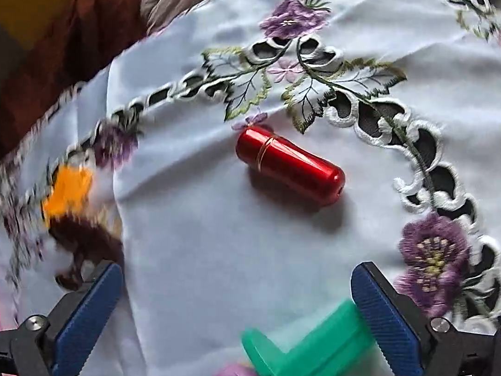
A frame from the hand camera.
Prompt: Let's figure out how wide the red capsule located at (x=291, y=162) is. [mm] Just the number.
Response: 24

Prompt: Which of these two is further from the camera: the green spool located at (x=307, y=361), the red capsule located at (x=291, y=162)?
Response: red capsule

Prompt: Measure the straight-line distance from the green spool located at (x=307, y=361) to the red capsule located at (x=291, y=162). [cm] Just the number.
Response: 10.7

